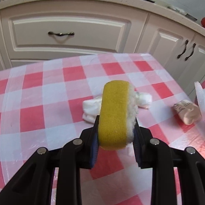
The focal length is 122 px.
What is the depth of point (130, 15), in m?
0.441
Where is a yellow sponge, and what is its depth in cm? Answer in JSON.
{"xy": [116, 115], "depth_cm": 10.0}
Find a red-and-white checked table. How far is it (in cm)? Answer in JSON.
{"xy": [18, 101], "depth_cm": 20.8}
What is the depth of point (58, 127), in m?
0.201
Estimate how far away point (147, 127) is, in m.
0.245
